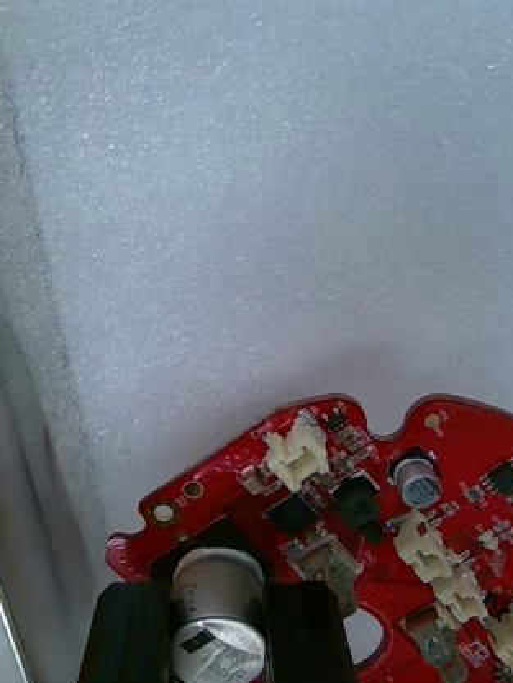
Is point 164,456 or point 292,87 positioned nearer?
point 292,87

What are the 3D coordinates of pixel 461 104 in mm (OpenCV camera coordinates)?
(38, -44, 117)

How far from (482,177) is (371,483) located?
6.1 cm

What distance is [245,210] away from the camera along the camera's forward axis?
119mm

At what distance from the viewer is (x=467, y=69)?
11.5 cm

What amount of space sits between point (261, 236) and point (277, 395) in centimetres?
3.4

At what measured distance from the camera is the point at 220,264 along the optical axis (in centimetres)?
12.3

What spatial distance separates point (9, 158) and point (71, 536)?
0.081 meters

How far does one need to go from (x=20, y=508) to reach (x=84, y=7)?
9.5 centimetres

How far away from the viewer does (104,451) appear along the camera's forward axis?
135mm

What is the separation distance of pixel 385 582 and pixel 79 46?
110 millimetres

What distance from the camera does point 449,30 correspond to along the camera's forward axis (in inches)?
4.42

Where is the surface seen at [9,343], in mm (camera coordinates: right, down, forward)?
(-47, 0, 120)

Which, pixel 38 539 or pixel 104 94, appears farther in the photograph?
pixel 38 539

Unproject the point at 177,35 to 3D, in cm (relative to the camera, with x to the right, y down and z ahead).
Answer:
(-1.3, -5.3, 10.6)

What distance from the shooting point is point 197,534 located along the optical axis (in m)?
0.119

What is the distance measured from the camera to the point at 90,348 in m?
0.126

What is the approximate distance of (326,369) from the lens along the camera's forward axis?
13.4cm

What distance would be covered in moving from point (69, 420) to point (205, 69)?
0.073m

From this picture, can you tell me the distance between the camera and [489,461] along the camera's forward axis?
4.64 inches

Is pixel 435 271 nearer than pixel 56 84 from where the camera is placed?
No
